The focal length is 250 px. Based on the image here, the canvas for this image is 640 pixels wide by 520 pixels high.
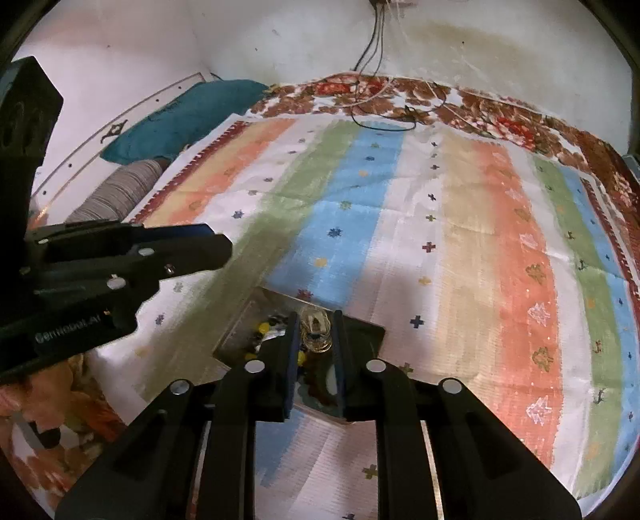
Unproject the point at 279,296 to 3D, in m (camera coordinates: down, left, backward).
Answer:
(0.036, 0.040, -0.245)

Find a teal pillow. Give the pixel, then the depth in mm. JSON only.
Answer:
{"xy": [179, 116], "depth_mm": 661}

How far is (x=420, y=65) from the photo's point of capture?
64.1 centimetres

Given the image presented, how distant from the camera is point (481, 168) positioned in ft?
1.427

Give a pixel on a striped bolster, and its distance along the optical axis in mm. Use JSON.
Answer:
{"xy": [115, 192], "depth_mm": 506}

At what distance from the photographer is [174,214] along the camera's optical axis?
472 mm

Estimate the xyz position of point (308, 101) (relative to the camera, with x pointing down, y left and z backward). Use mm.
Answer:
(-585, 41, -767)

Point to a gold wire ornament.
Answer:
(315, 328)

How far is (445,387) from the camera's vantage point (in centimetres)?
6.4

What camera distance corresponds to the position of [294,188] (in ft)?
1.510

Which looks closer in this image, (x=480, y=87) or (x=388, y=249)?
(x=388, y=249)

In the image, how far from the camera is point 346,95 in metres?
0.753

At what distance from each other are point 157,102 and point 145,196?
1.948ft

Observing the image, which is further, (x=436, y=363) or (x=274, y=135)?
(x=274, y=135)

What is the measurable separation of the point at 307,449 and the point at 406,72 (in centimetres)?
108.6

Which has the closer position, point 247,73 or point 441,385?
point 441,385

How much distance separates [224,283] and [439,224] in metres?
0.334

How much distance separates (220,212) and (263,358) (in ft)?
1.367

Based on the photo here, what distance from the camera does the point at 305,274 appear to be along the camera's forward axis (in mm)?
332

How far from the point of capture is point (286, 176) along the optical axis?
0.491 metres
